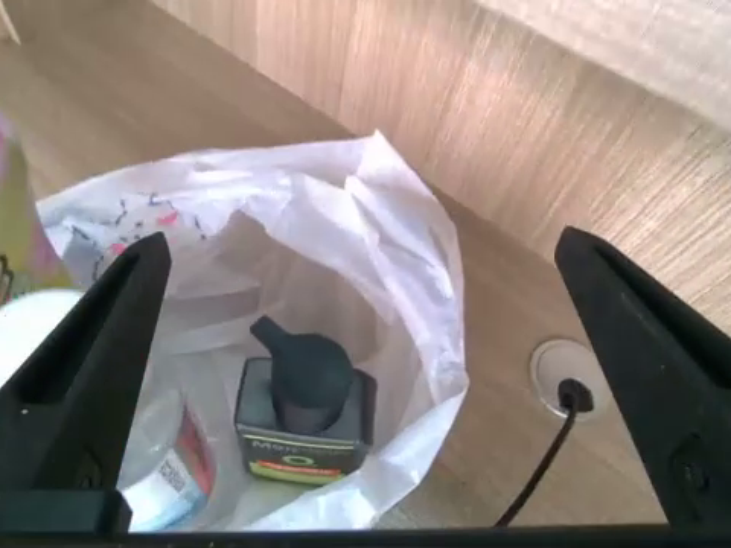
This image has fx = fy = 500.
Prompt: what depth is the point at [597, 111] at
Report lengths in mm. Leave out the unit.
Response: 271

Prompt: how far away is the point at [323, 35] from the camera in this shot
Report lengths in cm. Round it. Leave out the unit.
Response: 35

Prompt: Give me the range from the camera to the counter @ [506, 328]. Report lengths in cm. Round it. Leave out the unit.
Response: 33

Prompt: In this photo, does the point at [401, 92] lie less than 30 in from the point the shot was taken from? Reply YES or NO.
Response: YES

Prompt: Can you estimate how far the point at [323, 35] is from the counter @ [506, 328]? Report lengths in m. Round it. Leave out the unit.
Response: 0.24

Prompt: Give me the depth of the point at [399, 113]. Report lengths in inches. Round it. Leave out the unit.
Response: 14

